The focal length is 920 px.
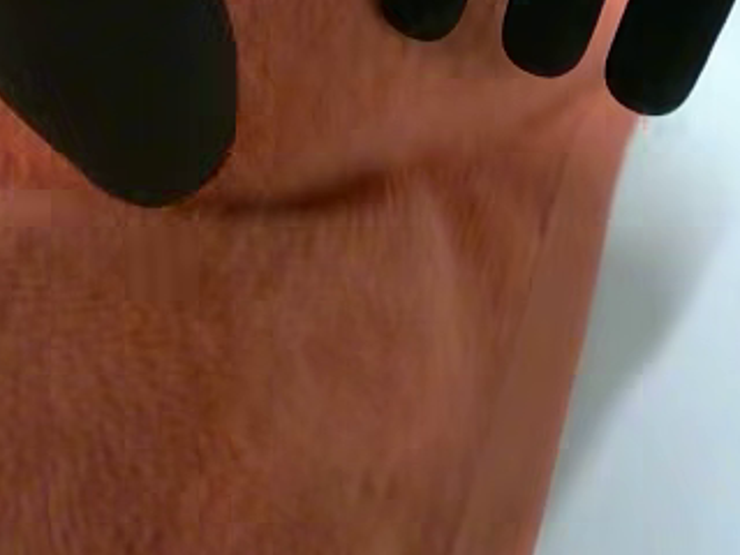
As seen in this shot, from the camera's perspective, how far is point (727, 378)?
19.0 centimetres

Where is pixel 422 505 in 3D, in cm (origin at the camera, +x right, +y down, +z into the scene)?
(0.8, 3.3, 13.8)

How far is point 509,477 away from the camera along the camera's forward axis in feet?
0.48

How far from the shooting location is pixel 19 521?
0.12m

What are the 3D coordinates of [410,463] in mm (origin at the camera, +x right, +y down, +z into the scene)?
(6, 28, 140)

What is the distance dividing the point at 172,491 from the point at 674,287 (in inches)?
4.75

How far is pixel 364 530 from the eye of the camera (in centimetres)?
13.4

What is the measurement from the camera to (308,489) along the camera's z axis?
136 mm

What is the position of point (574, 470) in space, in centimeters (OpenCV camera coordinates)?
(3.6, 3.4, 16.1)

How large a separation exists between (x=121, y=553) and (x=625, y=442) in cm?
9.1

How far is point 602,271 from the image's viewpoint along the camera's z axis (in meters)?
0.19

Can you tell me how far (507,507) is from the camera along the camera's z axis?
14.5 centimetres

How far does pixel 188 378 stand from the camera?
13.7 cm

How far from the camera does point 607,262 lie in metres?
0.20
